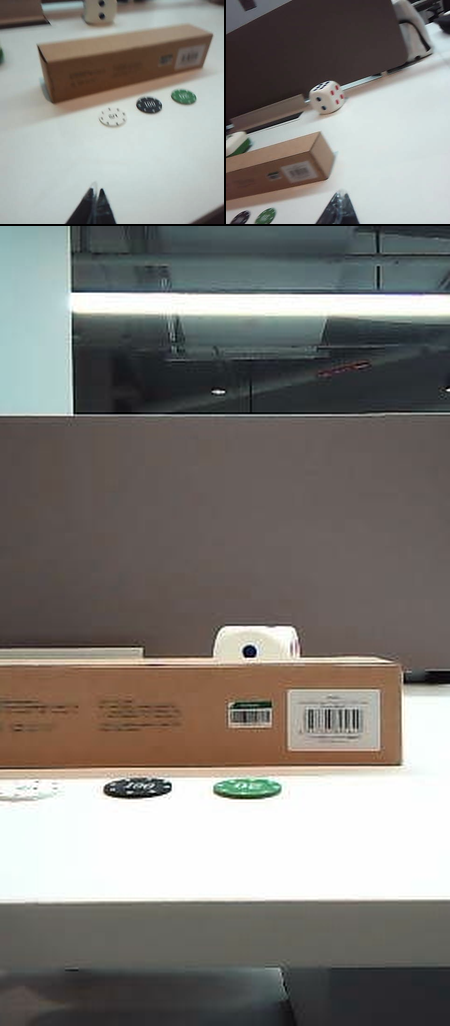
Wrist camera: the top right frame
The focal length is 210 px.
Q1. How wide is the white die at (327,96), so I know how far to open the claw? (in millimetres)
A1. 112 millimetres

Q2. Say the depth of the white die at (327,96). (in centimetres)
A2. 63.1 centimetres

